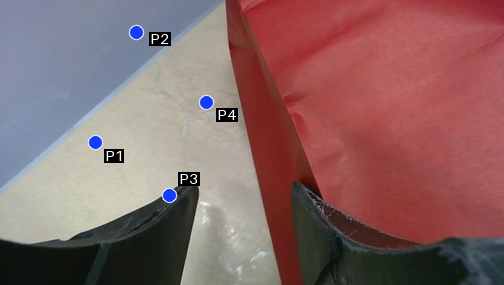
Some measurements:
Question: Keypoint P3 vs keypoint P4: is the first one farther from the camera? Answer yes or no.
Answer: no

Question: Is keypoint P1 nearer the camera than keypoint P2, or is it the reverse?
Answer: keypoint P1

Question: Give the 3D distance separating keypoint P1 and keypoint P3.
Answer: roughly 5.5 inches

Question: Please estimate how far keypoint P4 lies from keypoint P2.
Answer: roughly 4.8 inches

